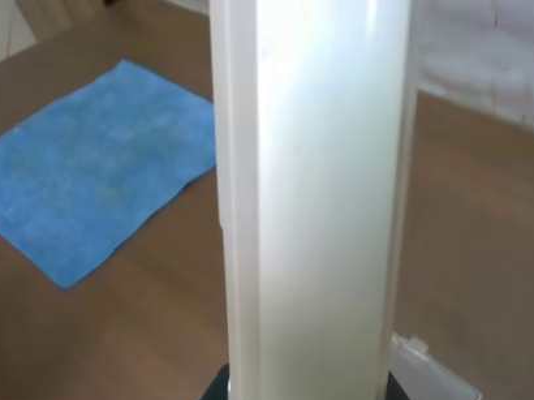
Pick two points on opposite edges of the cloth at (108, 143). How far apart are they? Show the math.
Physical span ≈ 30.9 cm
Edge pixels: (3, 235), (176, 84)
Span in pixels = √((176 - 3)² + (235 - 84)²) = 230 px
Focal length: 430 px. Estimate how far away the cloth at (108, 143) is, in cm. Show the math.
Depth = focal length · physical span / span in pixels = 430 · 30.9 / 230 = 57.8 cm
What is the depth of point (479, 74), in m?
0.522
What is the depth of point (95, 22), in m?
0.778
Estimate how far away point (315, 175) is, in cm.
5.3
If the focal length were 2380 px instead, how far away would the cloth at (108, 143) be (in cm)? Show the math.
Depth = focal length · physical span / span in pixels = 2380 · 30.9 / 230 = 319.7 cm
